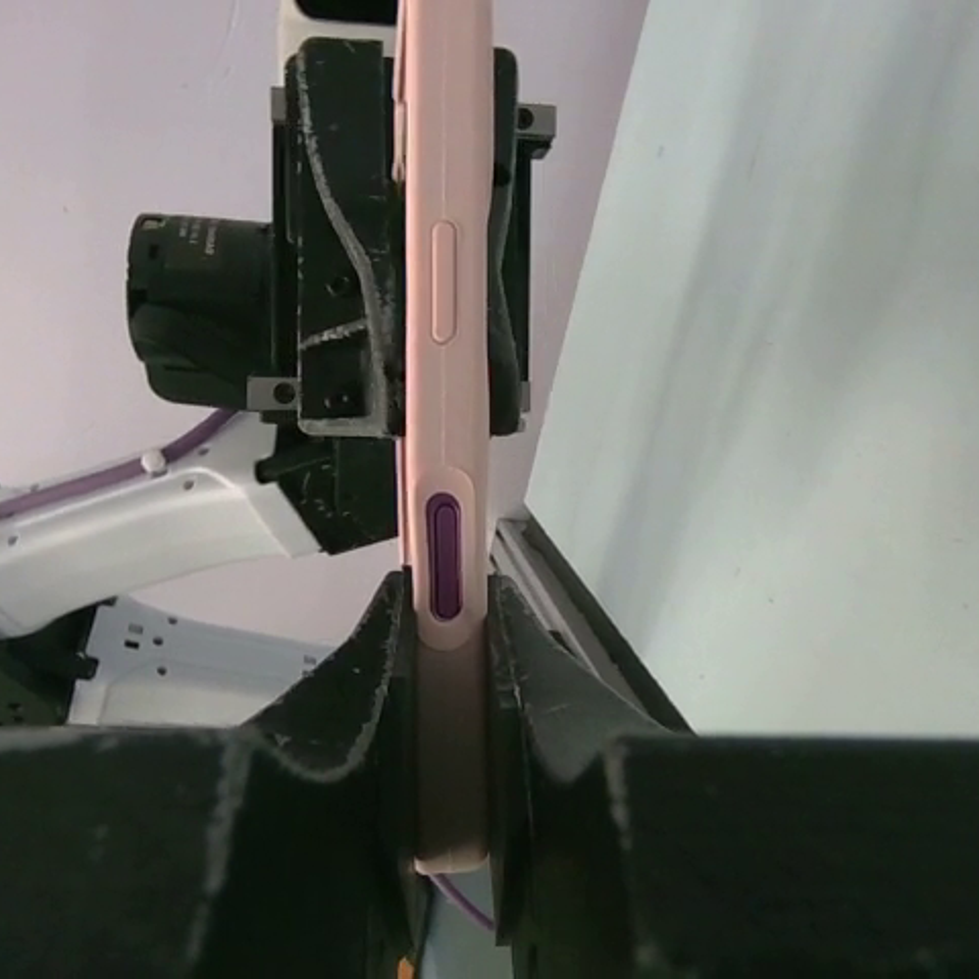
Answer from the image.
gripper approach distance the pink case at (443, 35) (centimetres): 4.6
